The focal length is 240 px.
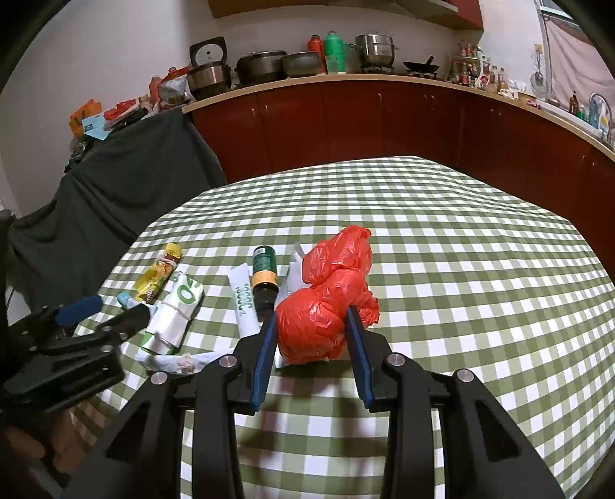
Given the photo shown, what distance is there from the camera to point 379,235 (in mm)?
252

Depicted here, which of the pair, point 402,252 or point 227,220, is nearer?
point 402,252

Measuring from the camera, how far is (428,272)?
205 millimetres

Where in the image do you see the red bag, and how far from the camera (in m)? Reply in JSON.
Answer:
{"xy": [327, 303], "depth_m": 0.117}

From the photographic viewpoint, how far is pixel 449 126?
1260mm

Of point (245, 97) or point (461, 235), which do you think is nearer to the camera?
point (461, 235)

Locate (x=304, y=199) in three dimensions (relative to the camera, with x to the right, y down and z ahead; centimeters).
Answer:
(-1.1, -9.1, 35.2)

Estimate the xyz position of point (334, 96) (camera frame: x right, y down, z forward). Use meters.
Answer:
(0.126, -0.872, 1.048)

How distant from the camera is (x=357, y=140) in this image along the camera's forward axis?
4.062ft

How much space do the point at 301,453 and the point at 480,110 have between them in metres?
1.863

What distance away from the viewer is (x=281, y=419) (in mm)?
127

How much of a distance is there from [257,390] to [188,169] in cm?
131.7

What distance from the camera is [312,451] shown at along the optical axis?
0.110 m

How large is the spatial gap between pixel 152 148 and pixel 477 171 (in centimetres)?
208.1

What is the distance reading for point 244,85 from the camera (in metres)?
1.112

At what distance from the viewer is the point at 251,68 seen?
1014 mm

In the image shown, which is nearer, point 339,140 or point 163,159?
point 163,159

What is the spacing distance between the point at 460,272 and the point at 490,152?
1566mm
